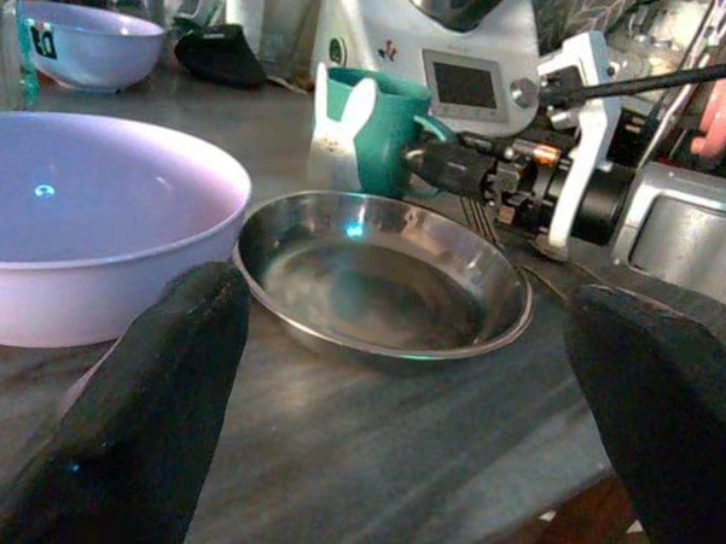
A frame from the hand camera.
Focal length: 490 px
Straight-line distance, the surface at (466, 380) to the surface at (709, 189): 15.1 centimetres.
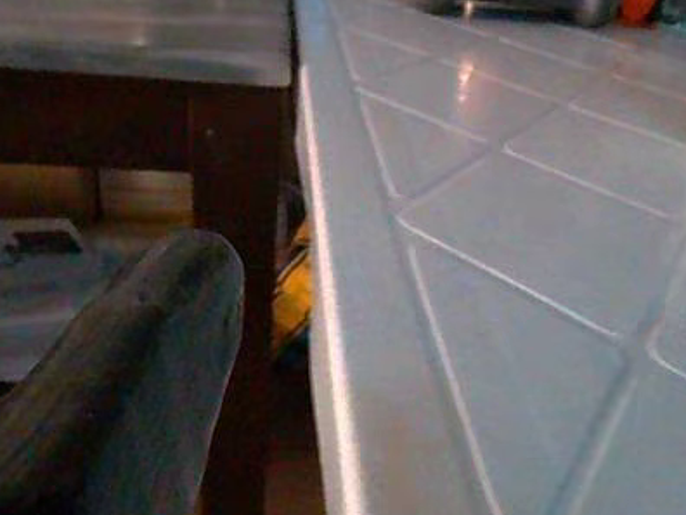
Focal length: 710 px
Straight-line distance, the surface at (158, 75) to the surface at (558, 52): 31.7 centimetres.
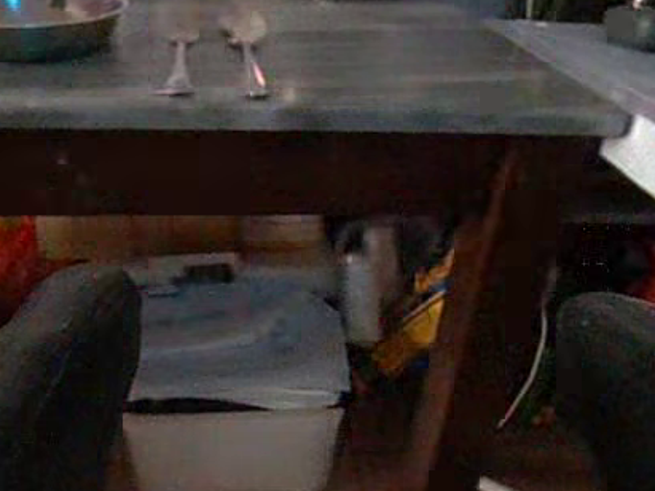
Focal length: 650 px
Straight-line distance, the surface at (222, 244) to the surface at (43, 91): 58.6 centimetres.
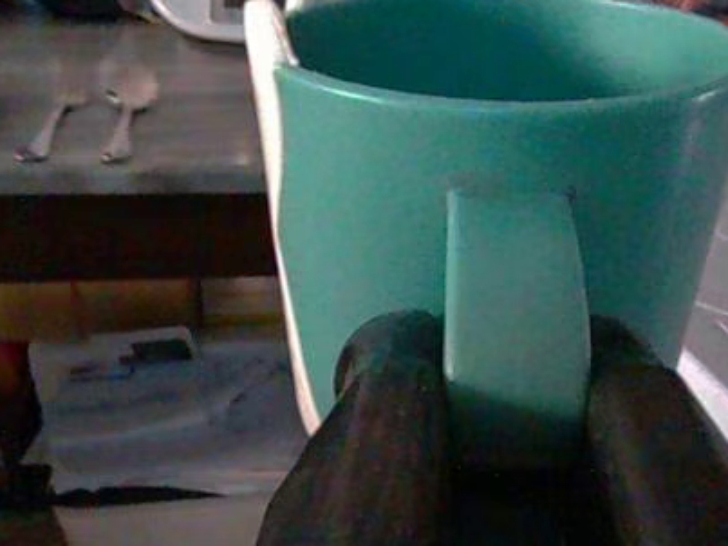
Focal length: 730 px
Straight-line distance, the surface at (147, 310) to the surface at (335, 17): 94.3 centimetres.
